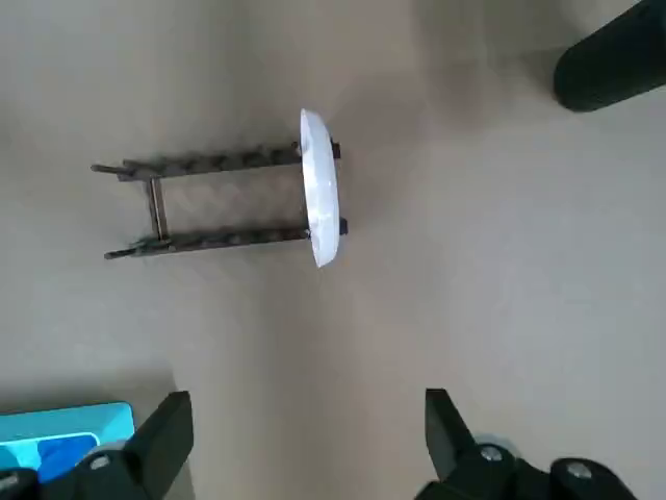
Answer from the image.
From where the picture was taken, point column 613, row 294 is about 605 mm away.
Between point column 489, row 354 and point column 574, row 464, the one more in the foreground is point column 574, row 464.
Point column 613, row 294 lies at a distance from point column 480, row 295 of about 204 mm.
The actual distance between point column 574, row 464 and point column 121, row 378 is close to 654 mm.
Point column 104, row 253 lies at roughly 586 mm from the camera.
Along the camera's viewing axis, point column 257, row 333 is 601 mm out.
